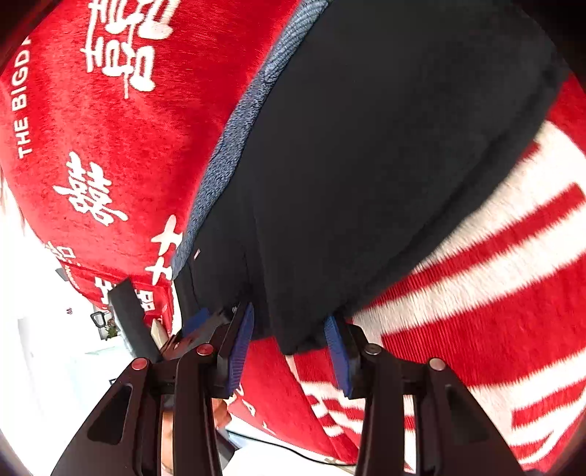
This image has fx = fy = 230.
[request] Determine whether the point at (463, 239) is positioned farther from the camera than the point at (157, 304). Answer yes or no.
[reply] No.
[request] The point at (111, 300) vs the point at (121, 227), which is nearer the lens?
[reply] The point at (111, 300).
[request] What's the depth to the point at (479, 246)? Use inches.
[reply] 3.0 in.
[request] Given the point at (218, 121) and the point at (154, 347), return the one farther from the camera.
[reply] The point at (218, 121).
